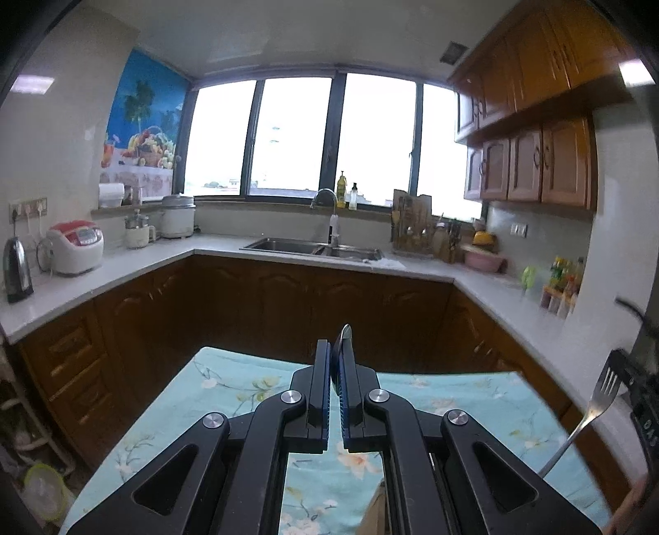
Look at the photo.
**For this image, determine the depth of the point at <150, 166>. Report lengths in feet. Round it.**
5

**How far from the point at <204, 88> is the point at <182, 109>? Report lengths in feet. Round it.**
1

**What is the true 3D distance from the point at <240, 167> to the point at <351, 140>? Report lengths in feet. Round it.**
3

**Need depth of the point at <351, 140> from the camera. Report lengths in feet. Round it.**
6

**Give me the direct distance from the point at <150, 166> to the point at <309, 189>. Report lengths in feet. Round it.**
4

